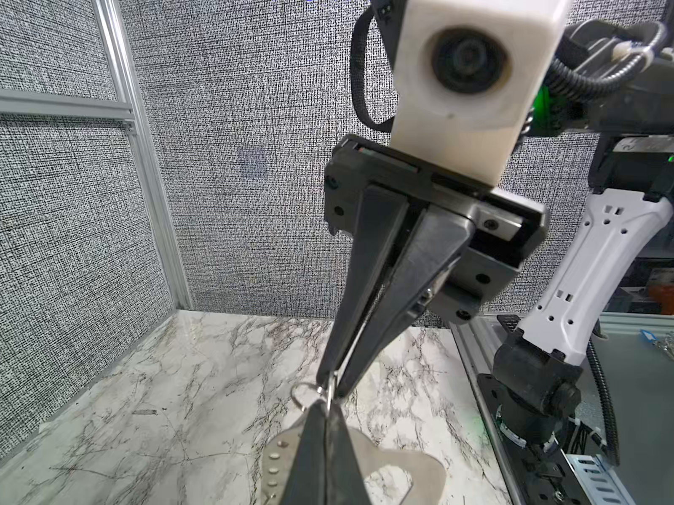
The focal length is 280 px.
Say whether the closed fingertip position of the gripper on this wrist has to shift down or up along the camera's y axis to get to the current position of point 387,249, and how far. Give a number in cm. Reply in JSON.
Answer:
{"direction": "up", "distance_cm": 5.4}

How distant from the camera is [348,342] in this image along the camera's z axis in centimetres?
10.6

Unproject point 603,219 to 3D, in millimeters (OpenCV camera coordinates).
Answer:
(306, -35, 344)

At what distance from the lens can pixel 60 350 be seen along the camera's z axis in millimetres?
499

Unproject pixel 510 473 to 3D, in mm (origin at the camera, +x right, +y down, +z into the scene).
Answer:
(225, 269, 373)

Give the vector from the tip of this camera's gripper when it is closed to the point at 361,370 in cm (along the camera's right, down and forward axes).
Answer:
(1.4, -1.3, 1.0)

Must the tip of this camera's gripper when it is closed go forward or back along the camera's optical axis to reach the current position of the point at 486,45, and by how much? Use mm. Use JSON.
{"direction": "back", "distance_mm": 17}

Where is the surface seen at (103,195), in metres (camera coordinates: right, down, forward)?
(-0.502, -0.115, 0.582)

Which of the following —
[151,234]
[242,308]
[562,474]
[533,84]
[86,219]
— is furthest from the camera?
[242,308]

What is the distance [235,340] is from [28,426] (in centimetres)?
35.4

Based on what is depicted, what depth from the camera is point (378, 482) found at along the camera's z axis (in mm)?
367

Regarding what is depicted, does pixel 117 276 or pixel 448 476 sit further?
pixel 117 276

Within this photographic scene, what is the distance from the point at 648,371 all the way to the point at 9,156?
1.142 meters

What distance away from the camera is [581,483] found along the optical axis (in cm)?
36.5

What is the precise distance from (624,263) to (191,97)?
78.6 cm

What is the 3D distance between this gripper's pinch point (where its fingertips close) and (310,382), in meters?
0.456

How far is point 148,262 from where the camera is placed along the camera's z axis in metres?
0.700

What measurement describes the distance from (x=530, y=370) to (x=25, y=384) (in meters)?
0.777

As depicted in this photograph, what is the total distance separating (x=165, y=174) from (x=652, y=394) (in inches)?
41.47

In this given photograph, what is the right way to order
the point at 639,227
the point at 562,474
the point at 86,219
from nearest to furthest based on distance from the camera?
the point at 639,227 → the point at 562,474 → the point at 86,219

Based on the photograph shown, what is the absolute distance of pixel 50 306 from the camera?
484 mm

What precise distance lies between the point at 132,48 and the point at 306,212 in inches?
19.76

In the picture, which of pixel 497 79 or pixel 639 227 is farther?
pixel 639 227

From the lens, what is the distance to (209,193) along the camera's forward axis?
2.274 ft

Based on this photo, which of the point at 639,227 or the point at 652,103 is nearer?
the point at 652,103

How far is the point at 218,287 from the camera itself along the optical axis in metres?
0.787

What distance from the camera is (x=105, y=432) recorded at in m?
0.428
